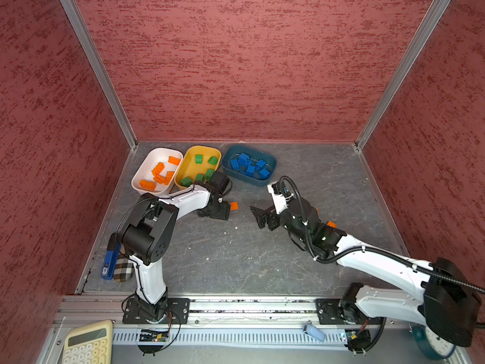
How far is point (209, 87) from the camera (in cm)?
101.6
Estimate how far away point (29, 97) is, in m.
0.65
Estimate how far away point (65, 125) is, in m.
0.79
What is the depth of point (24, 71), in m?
0.63
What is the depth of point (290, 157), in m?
1.18
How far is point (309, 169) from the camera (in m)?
1.13
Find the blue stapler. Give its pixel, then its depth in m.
(109, 262), 0.822 m
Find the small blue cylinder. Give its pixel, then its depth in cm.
(310, 329), 69.4 cm
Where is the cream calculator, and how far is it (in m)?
(90, 343), 0.690 m
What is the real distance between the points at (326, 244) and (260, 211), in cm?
20.4
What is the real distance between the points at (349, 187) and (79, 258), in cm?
113.5
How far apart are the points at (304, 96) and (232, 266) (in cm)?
76.1
